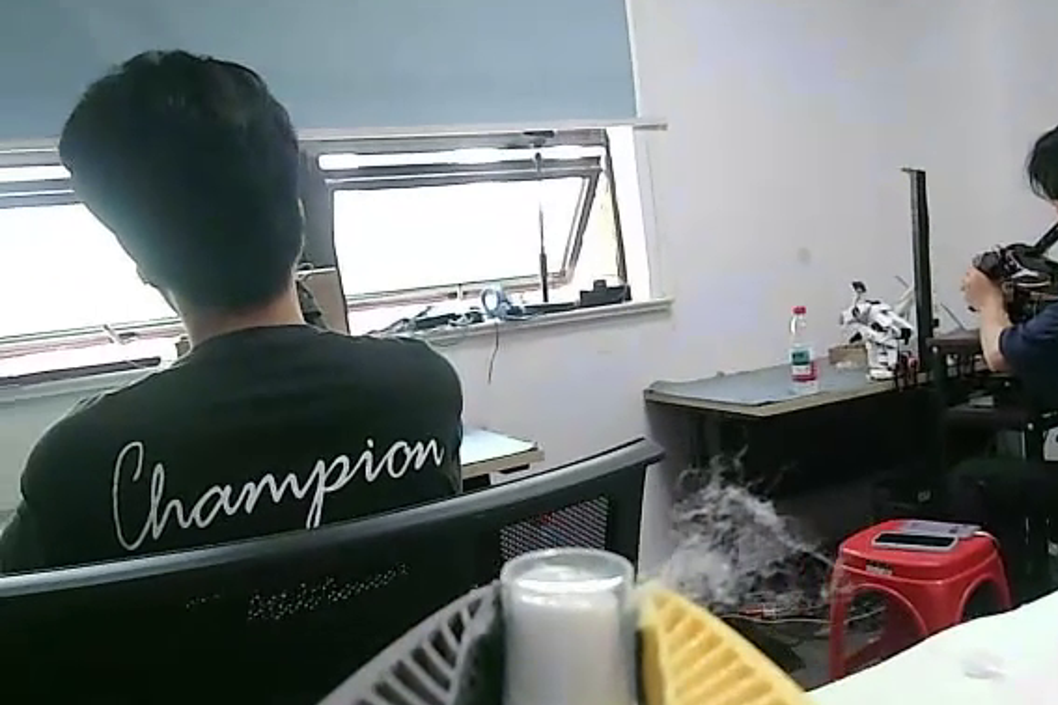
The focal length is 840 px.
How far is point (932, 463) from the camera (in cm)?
219.0
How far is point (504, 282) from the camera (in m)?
2.389
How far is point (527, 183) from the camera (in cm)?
237.0
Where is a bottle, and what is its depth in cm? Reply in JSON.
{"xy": [803, 359], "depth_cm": 228.1}
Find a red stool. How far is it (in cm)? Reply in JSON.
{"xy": [926, 588], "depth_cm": 161.3}
